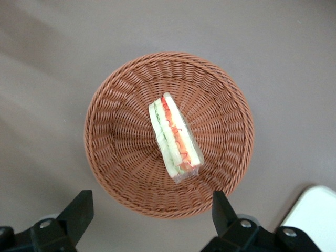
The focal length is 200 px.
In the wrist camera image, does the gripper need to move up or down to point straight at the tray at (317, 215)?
Down.

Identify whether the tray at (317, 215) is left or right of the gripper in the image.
Right.

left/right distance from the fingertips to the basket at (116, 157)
9.0 cm to the left.

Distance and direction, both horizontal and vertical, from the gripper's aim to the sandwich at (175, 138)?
2.1 cm to the right and 1.5 cm up.

